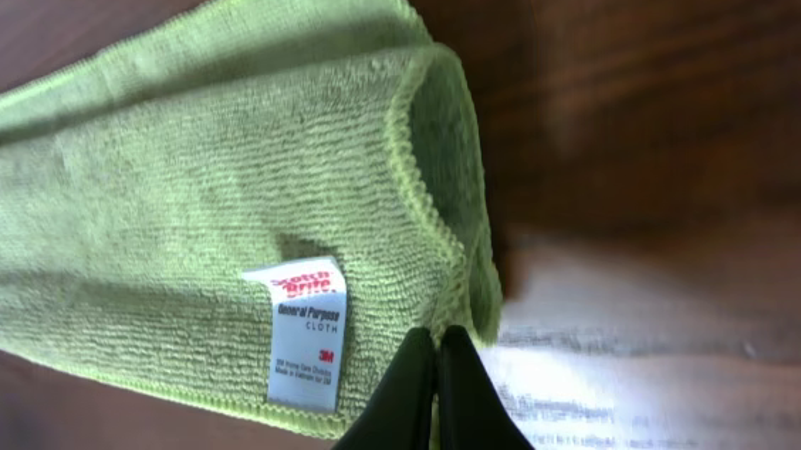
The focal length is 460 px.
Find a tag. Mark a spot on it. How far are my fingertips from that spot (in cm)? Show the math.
Where the fingertips would meet: pixel (432, 361), depth ≈ 9.5 cm
Tag: pixel (303, 330), depth ≈ 13.8 cm
Ahead = object depth - fingertip depth = 13.8 - 9.5 = 4.3 cm
Right of the fingertips ≈ -3.9 cm
Down from the fingertips ≈ 0.6 cm
Straight-line distance = √(ahead² + right² + down²) = √(4.3² + (-3.9)² + 0.6²) = 5.8 cm
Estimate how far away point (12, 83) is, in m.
0.231
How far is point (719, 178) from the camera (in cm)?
9.9
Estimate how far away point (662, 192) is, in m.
0.105
